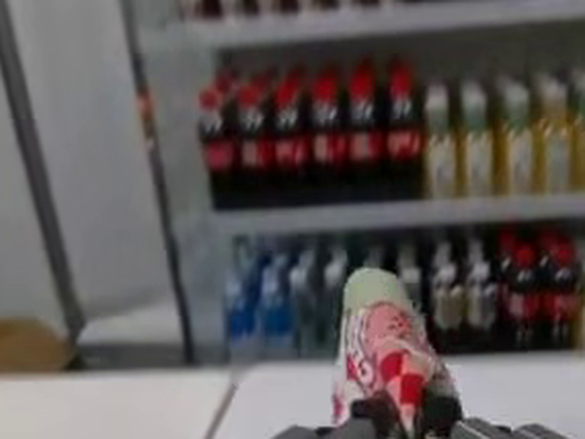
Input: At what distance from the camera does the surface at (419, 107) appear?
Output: Roughly 1.25 m
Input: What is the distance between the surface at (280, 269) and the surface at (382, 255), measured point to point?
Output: Roughly 0.22 m
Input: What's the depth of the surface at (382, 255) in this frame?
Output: Roughly 1.44 m
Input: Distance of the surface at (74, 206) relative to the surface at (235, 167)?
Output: Roughly 0.92 m
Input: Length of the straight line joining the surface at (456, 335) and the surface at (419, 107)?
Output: Roughly 0.47 m
